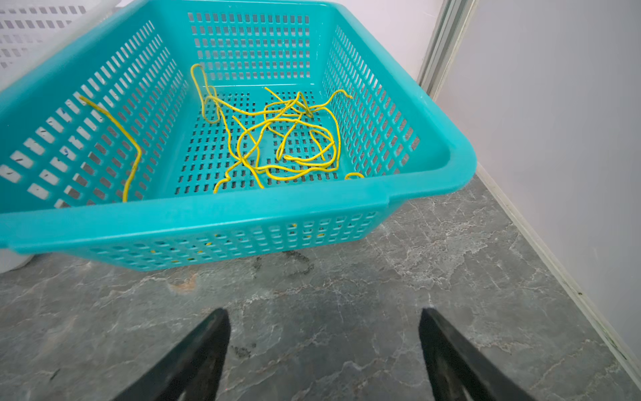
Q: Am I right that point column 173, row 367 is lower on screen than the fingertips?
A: yes
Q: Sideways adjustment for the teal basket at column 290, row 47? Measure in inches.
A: left 1.8 inches
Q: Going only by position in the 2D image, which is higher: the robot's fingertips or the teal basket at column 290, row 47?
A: the teal basket at column 290, row 47
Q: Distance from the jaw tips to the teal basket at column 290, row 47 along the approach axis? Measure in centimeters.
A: 33.8 centimeters
